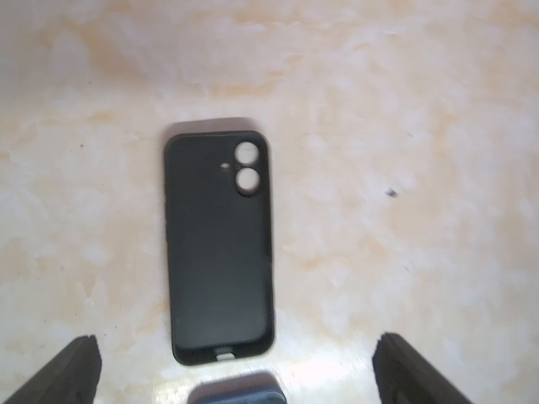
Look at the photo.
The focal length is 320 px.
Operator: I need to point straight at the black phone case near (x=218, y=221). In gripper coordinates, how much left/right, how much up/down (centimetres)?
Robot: 0.9 cm left, 4.3 cm down
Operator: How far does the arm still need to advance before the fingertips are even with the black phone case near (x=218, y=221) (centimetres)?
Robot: 12.9 cm
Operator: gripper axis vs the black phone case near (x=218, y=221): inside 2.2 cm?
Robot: no
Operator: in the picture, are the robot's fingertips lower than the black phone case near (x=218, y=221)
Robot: yes
